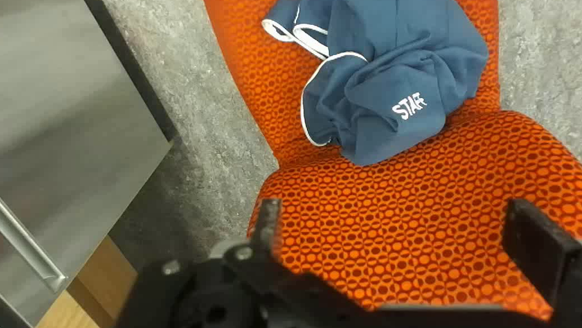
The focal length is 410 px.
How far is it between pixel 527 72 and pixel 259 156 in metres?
0.901

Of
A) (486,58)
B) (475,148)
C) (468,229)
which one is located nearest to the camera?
(468,229)

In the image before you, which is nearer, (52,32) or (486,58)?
(486,58)

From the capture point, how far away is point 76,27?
1.092 meters

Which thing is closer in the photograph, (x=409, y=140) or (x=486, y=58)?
(x=409, y=140)

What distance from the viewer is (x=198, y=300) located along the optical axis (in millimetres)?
111

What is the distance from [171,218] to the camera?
1.661 metres

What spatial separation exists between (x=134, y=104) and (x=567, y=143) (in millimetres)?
1375

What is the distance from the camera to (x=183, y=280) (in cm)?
10.5

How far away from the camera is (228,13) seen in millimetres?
747

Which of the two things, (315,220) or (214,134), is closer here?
(315,220)

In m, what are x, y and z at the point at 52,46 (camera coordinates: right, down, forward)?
(-0.555, -0.274, 0.991)

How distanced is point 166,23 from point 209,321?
1.298 metres

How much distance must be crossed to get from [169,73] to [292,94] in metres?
0.685

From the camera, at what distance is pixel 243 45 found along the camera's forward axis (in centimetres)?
76.9

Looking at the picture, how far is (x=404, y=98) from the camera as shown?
0.578 meters

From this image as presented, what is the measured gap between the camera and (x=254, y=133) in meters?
1.428

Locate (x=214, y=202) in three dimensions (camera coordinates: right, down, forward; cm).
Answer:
(-29.0, 14.5, 159.7)

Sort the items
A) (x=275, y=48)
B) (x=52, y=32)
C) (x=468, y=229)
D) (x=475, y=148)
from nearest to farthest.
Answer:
(x=468, y=229) < (x=475, y=148) < (x=275, y=48) < (x=52, y=32)

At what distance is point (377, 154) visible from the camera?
586 millimetres

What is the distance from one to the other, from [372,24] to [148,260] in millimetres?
1501

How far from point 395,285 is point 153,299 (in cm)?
46.9

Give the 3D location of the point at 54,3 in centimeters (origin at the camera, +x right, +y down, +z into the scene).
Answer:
(-57.7, -39.4, 104.0)
